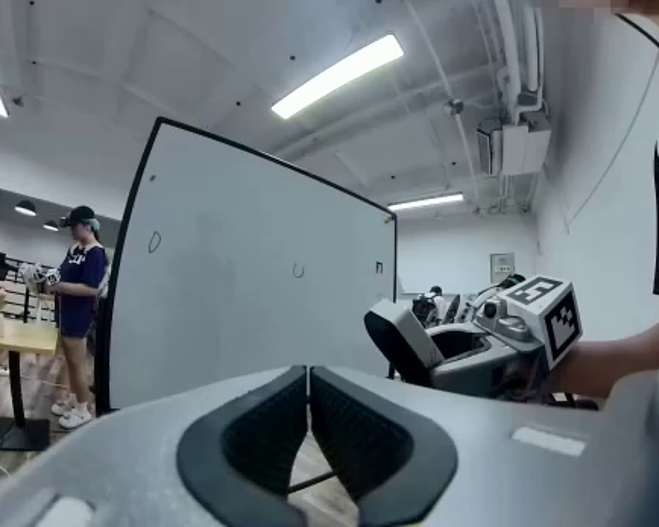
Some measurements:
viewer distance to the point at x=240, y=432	0.2 ft
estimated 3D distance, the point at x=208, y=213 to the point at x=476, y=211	16.3 ft
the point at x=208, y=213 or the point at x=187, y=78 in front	the point at x=208, y=213
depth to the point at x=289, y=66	7.0 ft
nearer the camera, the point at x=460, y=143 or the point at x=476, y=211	the point at x=460, y=143
